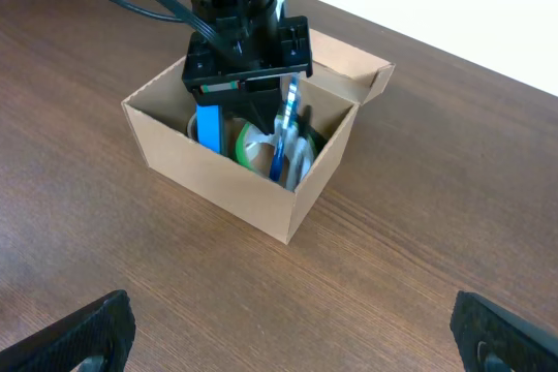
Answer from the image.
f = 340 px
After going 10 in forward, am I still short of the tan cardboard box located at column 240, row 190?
No

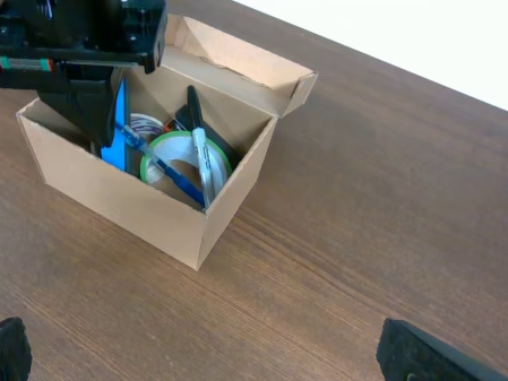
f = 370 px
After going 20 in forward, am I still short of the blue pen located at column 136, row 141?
No

